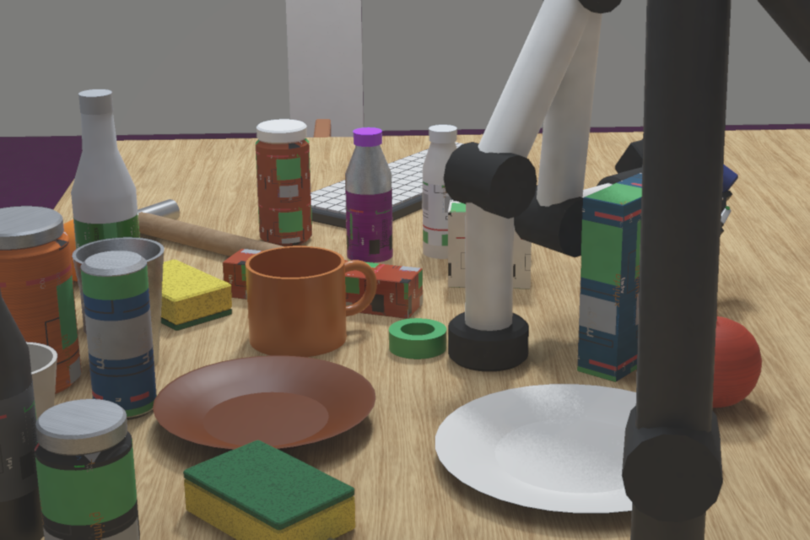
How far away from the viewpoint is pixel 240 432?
1.156m

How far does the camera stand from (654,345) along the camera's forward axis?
0.808 m

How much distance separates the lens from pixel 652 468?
81.9cm

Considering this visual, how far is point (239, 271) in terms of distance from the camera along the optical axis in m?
1.442

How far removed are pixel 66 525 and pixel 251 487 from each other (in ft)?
0.430

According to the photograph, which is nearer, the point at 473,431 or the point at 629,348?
the point at 473,431

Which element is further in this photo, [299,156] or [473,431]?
[299,156]

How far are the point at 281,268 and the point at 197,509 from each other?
384mm

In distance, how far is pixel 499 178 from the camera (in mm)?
1212

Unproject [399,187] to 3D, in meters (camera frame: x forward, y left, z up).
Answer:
(1.763, 0.007, 0.102)

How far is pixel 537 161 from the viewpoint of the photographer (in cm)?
193.4

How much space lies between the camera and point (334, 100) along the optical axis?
3.576 meters

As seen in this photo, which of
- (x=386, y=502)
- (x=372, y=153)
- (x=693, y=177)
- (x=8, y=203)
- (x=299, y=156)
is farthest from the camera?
(x=8, y=203)

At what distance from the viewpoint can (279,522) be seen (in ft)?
3.151

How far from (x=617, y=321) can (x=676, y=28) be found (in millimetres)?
518

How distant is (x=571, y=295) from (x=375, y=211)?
0.726 ft

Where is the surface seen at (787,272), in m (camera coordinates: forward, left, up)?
(1.510, -0.405, -0.003)
